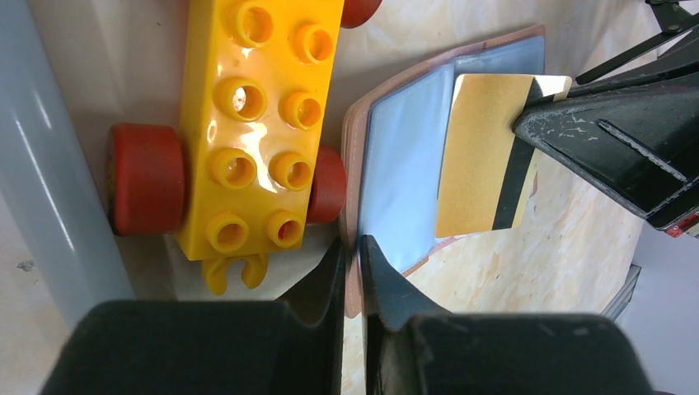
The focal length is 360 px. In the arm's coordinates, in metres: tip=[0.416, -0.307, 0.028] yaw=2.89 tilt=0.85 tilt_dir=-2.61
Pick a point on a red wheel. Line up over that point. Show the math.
Red wheel: pixel (144, 160)
Going straight down, the gripper lands at: (346, 238)
Gap right in the picture ~ -0.075 m
Gap up in the picture ~ 0.049 m
Picture right, in the arm's axes = (cos(yaw), sin(yaw)) = (cos(2.89), sin(2.89)) = (-0.969, 0.249)
Picture up, in the arm's axes = (-sin(yaw), cos(yaw)) = (-0.249, -0.969)
Move = gap right * picture right + gap up * picture up = -0.075 * (-0.969, 0.249) + 0.049 * (-0.249, -0.969) = (0.060, -0.066) m
Target = tip + move = (0.416, -0.307) + (0.060, -0.066) = (0.476, -0.373) m
Distance to move = sqrt(0.060**2 + (-0.066)**2) = 0.089 m
Lined up before moving (within 0.02 m)? 0.089 >= 0.02, so no
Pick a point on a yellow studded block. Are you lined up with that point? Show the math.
Yellow studded block: pixel (260, 45)
Going straight down, the gripper lands at: (346, 238)
Gap right in the picture ~ -0.050 m
Gap up in the picture ~ 0.072 m
Picture right, in the arm's axes = (cos(yaw), sin(yaw)) = (cos(2.89), sin(2.89)) = (-0.969, 0.249)
Picture up, in the arm's axes = (-sin(yaw), cos(yaw)) = (-0.249, -0.969)
Move = gap right * picture right + gap up * picture up = -0.050 * (-0.969, 0.249) + 0.072 * (-0.249, -0.969) = (0.031, -0.082) m
Target = tip + move = (0.416, -0.307) + (0.031, -0.082) = (0.447, -0.389) m
Distance to move = sqrt(0.031**2 + (-0.082)**2) = 0.088 m
Lined up (within 0.02 m)? 0.088 >= 0.02, so no
